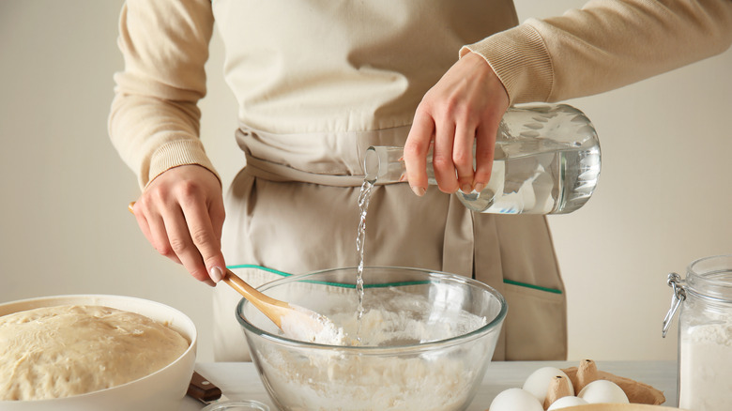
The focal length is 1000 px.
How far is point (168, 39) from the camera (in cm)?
144.7
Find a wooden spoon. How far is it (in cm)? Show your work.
Position in the image: (285, 312)
Opposite edges: (128, 207), (338, 344)
Apparent size = √((338 − 128)² + (344 − 207)²) = 251 px
True size ≈ 27.1 cm
Depth = focal length × true size ÷ apparent size = 1000 × 27.1 ÷ 251 = 108.0 cm
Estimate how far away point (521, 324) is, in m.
1.39
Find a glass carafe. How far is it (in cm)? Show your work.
Position in the image: (522, 162)
Opposite edges: (366, 177), (599, 157)
Apparent size = √((599 − 366)² + (177 − 157)²) = 234 px
True size ≈ 26.5 cm
Depth = focal length × true size ÷ apparent size = 1000 × 26.5 ÷ 234 = 113.2 cm
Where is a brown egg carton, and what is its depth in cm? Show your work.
Position in the image: (622, 382)
Opposite edges: (562, 369), (665, 400)
Apparent size = √((665 − 562)² + (400 − 369)²) = 108 px
True size ≈ 10.9 cm
Depth = focal length × true size ÷ apparent size = 1000 × 10.9 ÷ 108 = 100.9 cm
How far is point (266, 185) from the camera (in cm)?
142.4
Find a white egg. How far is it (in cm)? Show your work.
Position in the image: (602, 392)
Opposite edges: (580, 390), (627, 396)
Apparent size = √((627 − 580)² + (396 − 390)²) = 47 px
True size ≈ 4.5 cm
Depth = focal length × true size ÷ apparent size = 1000 × 4.5 ÷ 47 = 95.7 cm
